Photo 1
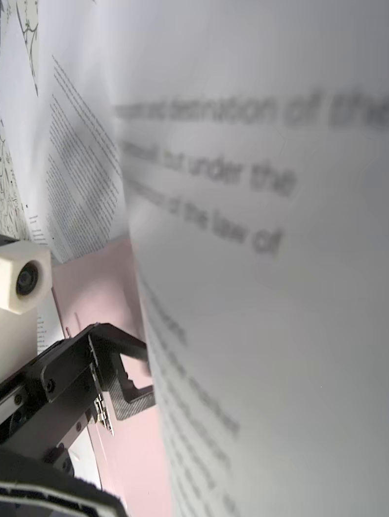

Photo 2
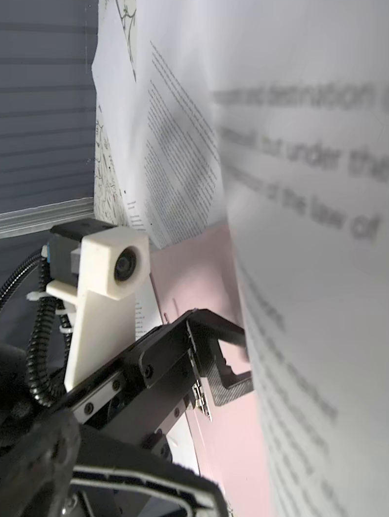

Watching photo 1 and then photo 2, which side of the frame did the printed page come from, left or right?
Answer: left
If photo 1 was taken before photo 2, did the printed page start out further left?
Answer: yes
